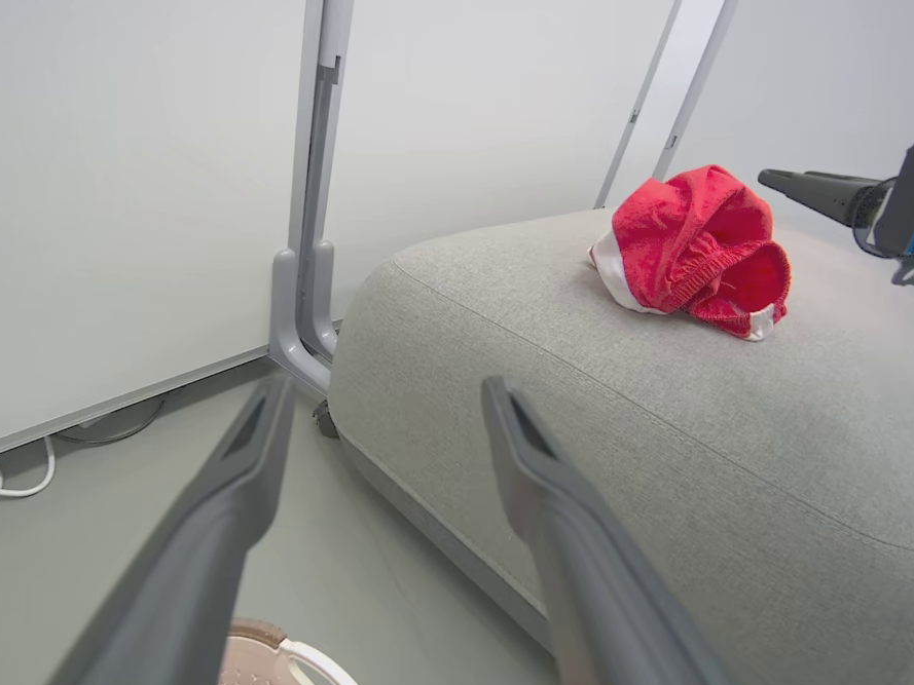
Q1. Would a 31 cm slot accommodate the cloth at (686, 255) widthwise? Return a boolean.
A1. True

